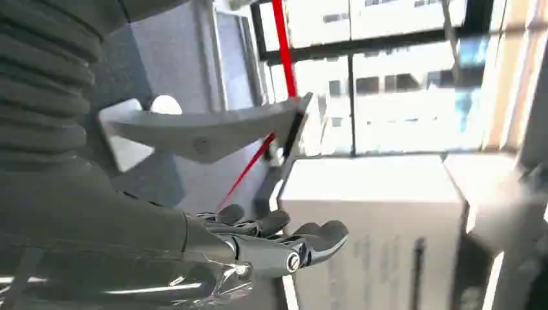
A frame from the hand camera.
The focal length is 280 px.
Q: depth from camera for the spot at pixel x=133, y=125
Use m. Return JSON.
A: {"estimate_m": 1.30}
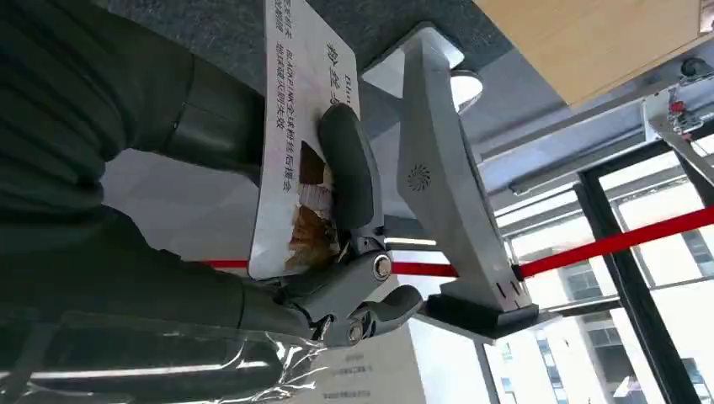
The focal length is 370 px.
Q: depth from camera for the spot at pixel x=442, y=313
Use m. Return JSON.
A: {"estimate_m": 1.03}
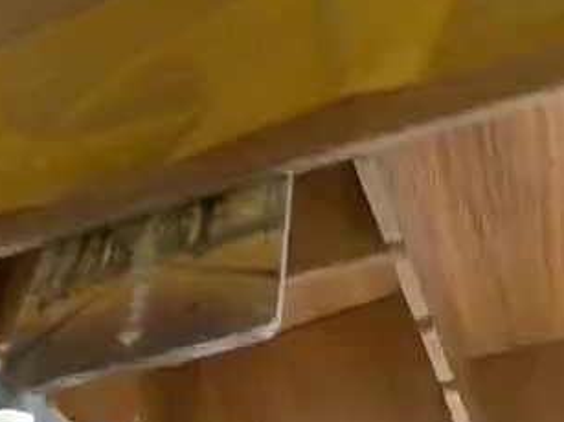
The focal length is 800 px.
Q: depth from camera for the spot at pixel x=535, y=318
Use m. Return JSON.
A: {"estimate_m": 0.22}
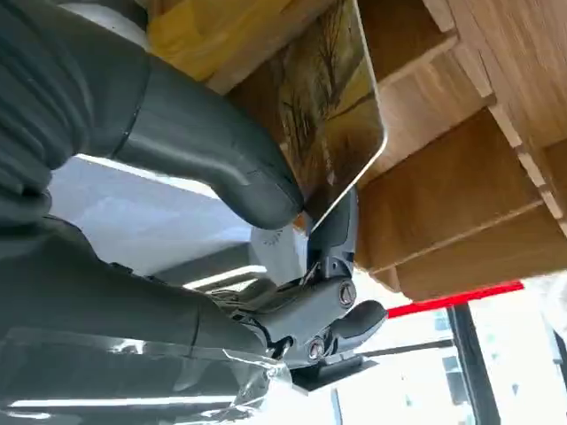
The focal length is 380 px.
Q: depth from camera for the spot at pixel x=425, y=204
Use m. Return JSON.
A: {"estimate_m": 0.18}
